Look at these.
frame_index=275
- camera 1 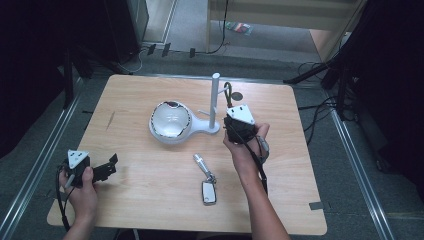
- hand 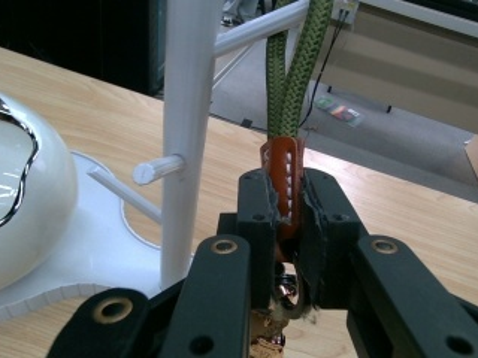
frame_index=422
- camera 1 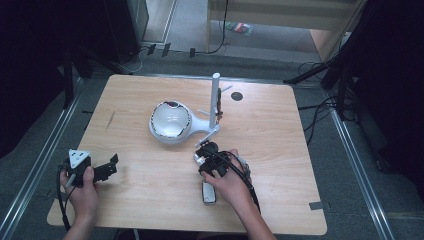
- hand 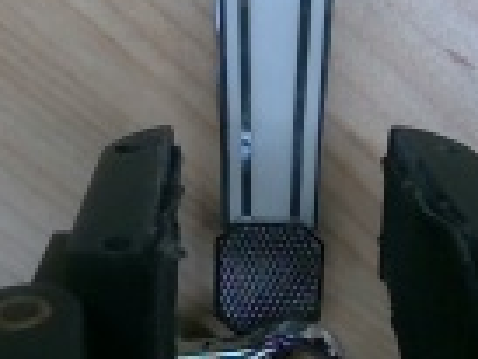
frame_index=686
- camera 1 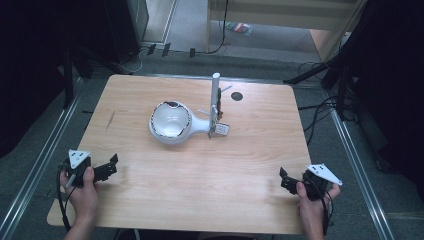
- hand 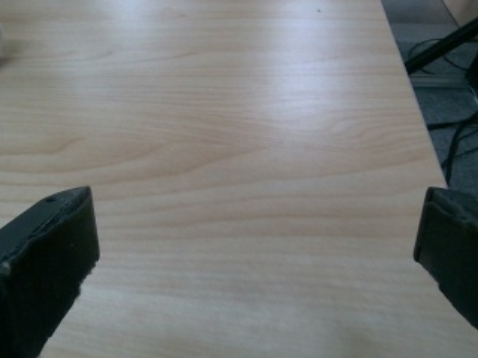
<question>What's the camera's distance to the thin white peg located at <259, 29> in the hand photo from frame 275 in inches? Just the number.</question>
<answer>4.0</answer>
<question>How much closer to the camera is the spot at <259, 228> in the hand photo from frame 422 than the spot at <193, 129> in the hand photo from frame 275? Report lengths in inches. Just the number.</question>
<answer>1.3</answer>
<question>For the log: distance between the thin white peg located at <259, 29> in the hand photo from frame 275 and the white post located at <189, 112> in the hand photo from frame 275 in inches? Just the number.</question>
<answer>2.0</answer>
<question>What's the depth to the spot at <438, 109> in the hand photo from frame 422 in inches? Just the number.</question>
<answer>4.7</answer>
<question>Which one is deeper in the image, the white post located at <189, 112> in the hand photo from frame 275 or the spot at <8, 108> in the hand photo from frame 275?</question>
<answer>spot at <8, 108> in the hand photo from frame 275</answer>
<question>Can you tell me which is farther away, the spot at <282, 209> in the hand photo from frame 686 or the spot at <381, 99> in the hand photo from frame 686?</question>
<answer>spot at <381, 99> in the hand photo from frame 686</answer>
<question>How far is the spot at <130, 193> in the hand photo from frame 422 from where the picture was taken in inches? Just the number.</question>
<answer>3.2</answer>
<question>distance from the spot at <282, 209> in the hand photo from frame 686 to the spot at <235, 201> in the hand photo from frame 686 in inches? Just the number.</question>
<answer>0.9</answer>
